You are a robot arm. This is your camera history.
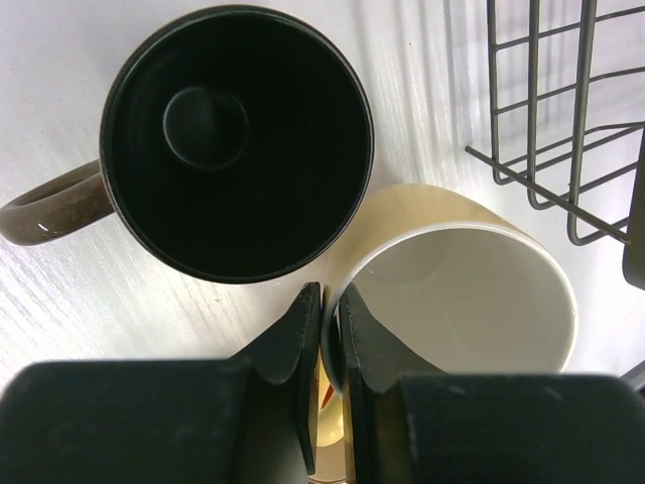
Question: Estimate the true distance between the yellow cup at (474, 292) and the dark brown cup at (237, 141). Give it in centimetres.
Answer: 12.1 cm

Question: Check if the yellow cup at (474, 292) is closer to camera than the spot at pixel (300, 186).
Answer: no

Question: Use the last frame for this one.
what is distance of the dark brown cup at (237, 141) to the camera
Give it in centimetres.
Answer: 17.0 cm

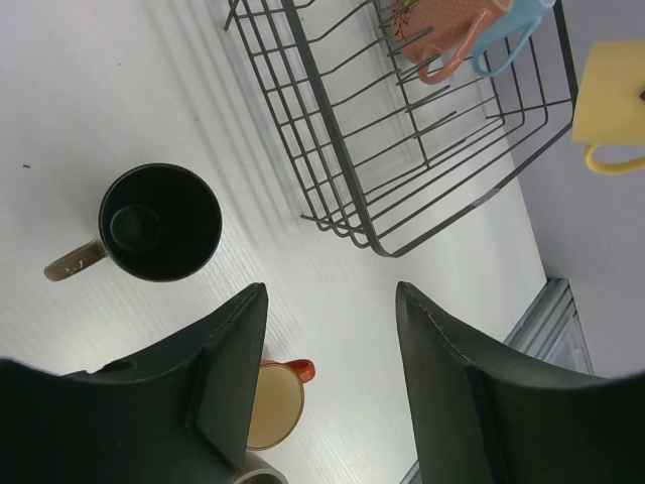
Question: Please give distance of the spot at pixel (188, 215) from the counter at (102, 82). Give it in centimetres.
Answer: 11.8 cm

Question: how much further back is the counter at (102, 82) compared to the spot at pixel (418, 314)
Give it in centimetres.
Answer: 16.7 cm

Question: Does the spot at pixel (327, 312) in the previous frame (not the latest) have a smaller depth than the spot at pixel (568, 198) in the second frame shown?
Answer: yes

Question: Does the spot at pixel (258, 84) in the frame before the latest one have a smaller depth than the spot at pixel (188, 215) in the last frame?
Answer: yes

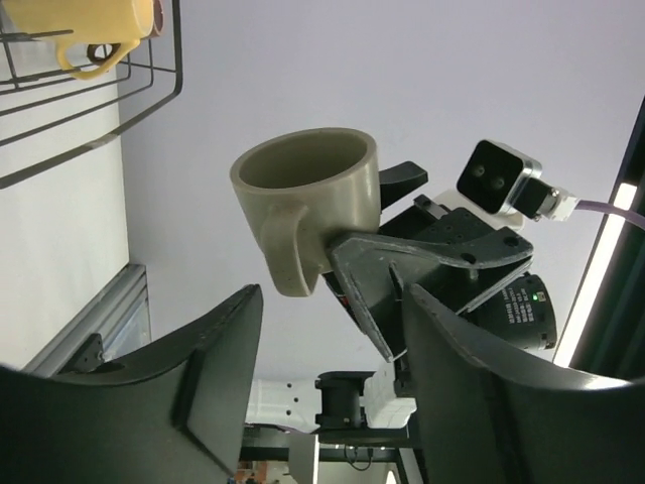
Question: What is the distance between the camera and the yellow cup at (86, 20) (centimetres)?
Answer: 34.3 cm

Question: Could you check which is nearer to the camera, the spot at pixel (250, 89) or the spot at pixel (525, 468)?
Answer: the spot at pixel (525, 468)

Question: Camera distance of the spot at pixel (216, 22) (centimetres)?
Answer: 63.4 cm

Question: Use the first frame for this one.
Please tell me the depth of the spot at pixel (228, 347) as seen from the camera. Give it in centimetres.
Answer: 21.1 cm

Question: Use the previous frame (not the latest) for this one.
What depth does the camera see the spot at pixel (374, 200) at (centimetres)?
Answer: 42.2 cm

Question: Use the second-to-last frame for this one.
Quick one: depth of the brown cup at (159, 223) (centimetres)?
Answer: 29.7 cm

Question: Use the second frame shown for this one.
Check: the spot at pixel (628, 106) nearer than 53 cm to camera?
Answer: yes

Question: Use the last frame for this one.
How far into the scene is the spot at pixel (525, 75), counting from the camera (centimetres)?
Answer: 68.2 cm

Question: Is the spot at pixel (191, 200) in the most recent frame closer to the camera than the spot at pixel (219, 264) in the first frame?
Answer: no

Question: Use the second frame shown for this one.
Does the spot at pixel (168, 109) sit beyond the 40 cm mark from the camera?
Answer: no

